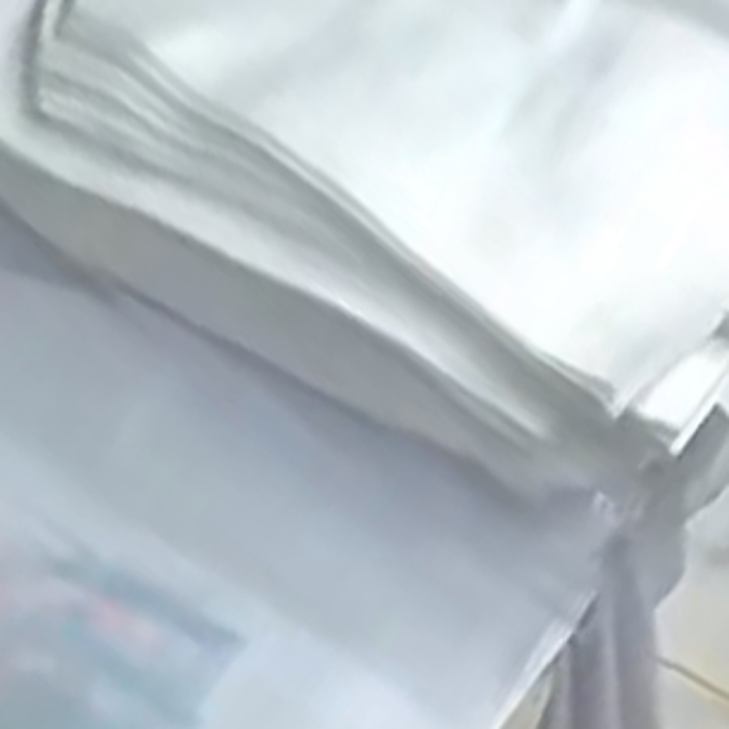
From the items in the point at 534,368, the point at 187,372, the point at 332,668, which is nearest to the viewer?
the point at 534,368

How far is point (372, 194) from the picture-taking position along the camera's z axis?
81.2 centimetres

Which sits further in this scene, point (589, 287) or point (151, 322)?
point (151, 322)

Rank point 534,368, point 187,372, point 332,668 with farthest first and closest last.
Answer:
point 187,372 → point 332,668 → point 534,368

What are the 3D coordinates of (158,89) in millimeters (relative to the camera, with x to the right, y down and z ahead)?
(-99, -132, 885)

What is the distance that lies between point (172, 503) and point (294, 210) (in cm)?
16.8

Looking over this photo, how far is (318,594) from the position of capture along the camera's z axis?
2.851ft

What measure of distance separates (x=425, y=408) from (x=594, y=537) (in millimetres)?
100

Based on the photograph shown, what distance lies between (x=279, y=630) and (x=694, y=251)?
270mm

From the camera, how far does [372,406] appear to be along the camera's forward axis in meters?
0.87

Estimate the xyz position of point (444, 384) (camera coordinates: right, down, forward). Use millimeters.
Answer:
(36, 9, 811)

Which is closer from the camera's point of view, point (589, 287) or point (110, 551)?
point (589, 287)

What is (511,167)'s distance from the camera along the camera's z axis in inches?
33.15

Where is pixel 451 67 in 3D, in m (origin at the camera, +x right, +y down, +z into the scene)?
(0.043, -0.144, 0.882)

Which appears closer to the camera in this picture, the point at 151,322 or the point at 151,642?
the point at 151,642

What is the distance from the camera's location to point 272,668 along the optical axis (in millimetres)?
851

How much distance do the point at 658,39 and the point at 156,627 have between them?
0.39 meters

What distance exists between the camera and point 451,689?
82.7 centimetres

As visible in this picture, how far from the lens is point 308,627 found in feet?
2.83

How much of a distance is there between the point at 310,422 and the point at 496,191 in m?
0.16

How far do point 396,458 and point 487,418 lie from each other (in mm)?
85

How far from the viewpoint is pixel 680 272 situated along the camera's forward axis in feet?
2.64

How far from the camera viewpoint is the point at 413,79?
0.87m
